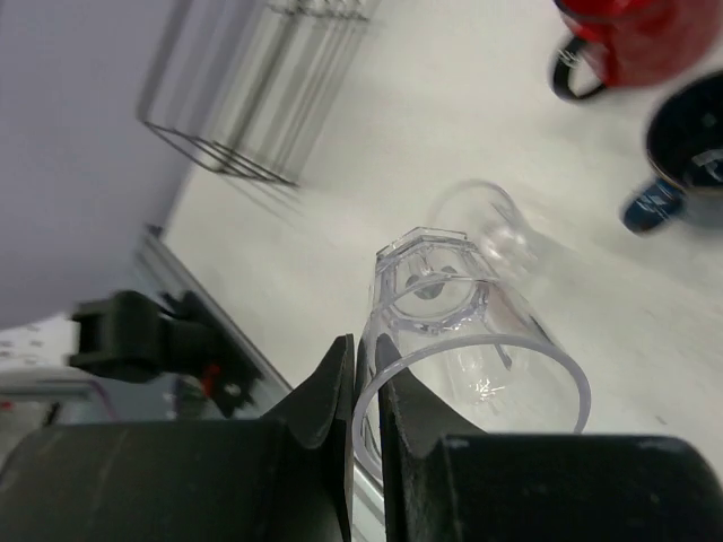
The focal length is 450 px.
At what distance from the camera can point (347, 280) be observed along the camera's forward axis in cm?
44.1

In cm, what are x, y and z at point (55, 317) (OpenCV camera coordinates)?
(-31.8, 4.0, 44.4)

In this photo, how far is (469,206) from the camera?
14.50 inches

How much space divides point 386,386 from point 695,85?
226 millimetres

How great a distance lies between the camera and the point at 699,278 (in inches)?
10.25

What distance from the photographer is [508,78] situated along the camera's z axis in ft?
1.198

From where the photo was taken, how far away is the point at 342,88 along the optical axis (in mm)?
496

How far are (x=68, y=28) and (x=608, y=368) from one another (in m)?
0.697

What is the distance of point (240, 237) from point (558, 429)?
1.884 ft

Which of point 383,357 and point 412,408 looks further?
point 383,357

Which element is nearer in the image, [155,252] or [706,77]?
[706,77]

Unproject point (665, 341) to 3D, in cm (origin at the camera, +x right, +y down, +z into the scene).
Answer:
(17.8, 3.8, 26.5)

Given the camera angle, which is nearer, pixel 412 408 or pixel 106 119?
pixel 412 408

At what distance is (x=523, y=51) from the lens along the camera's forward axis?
361 millimetres

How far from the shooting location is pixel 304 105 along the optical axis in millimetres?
534

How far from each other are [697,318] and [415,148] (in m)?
0.262

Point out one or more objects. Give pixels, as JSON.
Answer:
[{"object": "clear glass", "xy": [458, 339]}]

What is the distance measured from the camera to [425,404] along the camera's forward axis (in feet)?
0.281
